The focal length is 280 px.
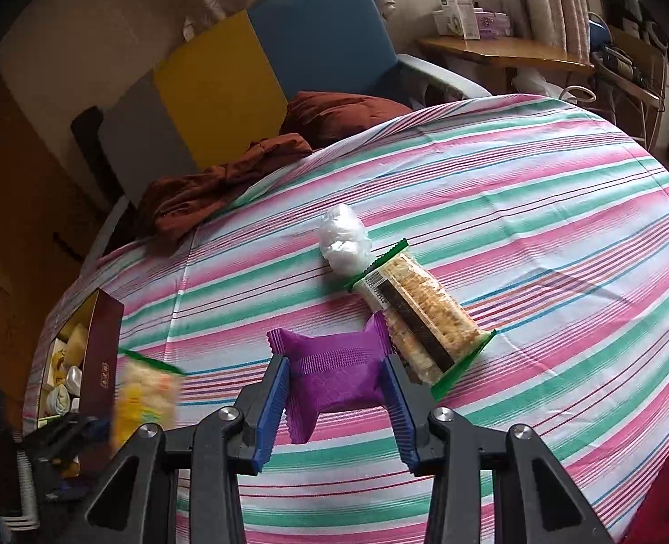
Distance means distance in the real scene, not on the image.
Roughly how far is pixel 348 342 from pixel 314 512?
0.13 metres

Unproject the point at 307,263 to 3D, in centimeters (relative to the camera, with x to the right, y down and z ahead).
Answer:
(-2.6, -0.9, 26.5)

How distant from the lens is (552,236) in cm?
19.3

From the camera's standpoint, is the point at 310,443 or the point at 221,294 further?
the point at 221,294

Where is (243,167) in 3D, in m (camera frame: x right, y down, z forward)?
(-0.125, -0.146, 0.350)

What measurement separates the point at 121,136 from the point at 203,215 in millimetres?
865

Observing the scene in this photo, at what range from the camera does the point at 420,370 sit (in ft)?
0.53

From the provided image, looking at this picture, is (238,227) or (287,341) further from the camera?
(238,227)

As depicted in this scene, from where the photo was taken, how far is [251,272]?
0.926 feet

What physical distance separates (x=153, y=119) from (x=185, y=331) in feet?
2.94

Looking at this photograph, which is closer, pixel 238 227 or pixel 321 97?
pixel 238 227

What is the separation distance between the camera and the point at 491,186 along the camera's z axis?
24.8 cm

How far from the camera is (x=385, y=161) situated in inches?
12.72

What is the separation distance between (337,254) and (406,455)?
0.17 meters

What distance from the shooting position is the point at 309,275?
25.5cm

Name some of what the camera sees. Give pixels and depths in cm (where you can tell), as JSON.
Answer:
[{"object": "open dark-red box", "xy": [93, 359]}, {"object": "blue-and-yellow chair", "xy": [269, 72], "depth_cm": 67.1}, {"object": "rust-brown cloth", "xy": [233, 180], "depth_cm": 35.2}, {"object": "purple snack packet", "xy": [336, 373], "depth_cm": 11.5}]

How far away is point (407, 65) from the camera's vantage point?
0.63m

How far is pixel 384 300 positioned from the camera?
193 mm
